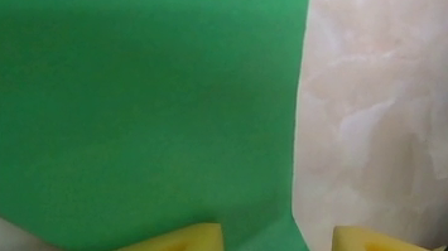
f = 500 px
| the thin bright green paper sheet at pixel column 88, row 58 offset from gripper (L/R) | left: 28 mm |
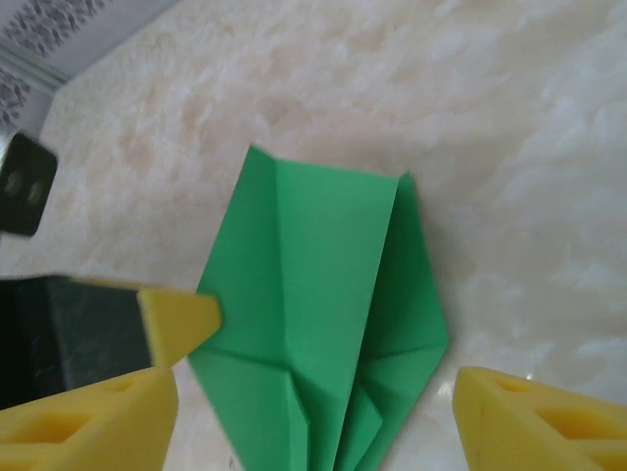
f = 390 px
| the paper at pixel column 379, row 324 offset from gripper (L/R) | right: 33 mm |
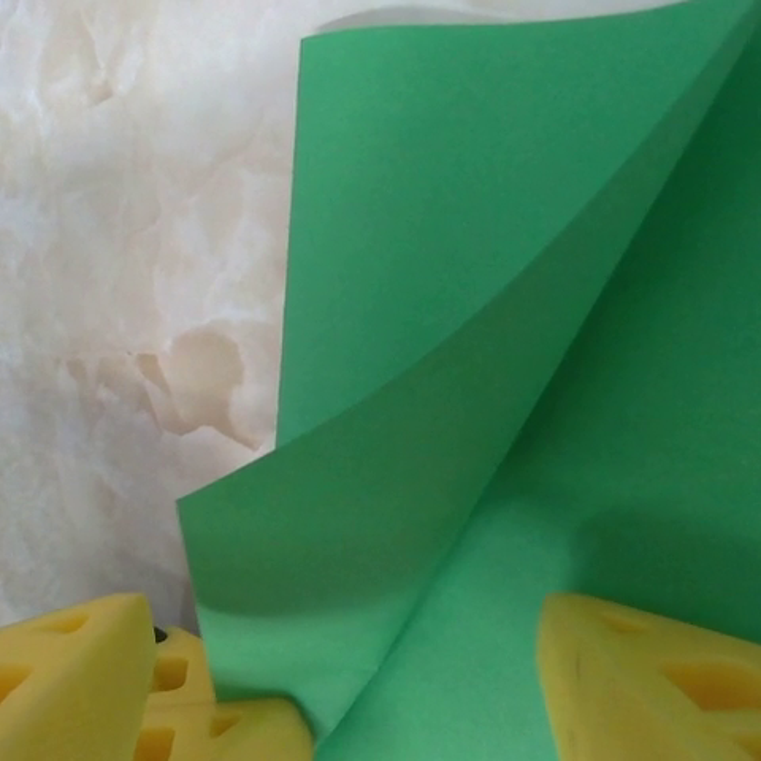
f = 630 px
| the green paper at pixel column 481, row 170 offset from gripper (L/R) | right: 21 mm |
